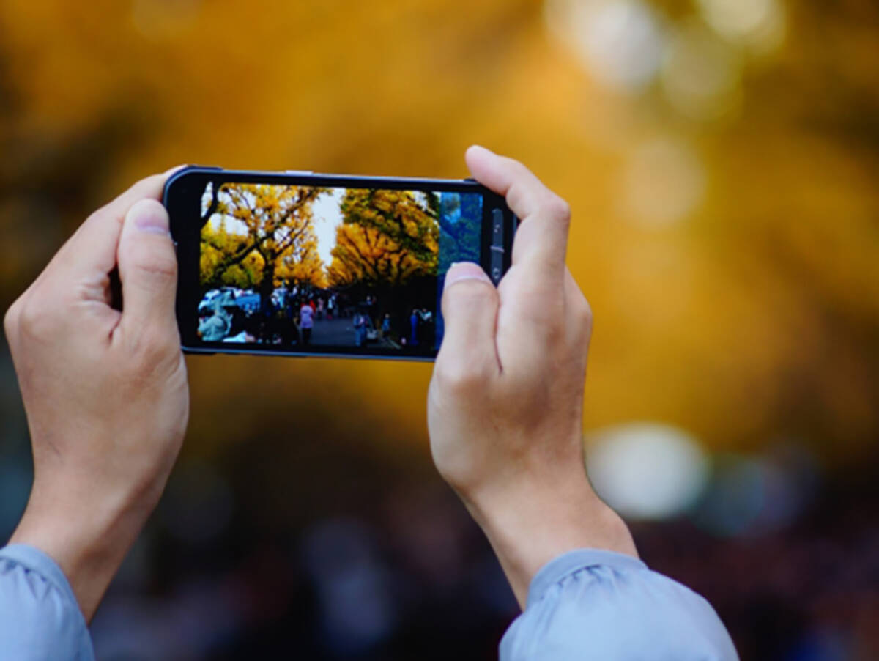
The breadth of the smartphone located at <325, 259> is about 0.08 m.
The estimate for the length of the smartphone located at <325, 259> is 0.14 m.
